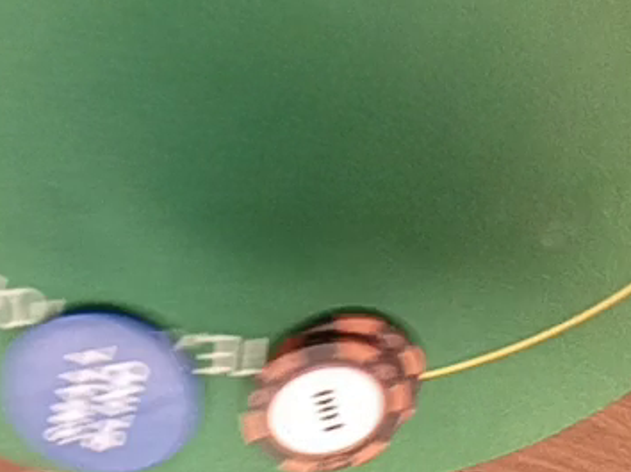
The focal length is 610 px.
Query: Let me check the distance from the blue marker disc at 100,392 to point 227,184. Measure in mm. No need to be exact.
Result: 59
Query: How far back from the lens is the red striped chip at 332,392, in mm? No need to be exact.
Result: 141
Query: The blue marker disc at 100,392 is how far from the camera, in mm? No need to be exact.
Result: 135
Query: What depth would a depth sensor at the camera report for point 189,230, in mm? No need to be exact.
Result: 130
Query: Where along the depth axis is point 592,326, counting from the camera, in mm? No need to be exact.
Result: 155
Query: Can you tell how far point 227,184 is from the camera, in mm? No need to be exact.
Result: 128
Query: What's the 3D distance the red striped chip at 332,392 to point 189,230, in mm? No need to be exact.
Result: 51
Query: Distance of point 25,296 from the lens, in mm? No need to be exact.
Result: 129
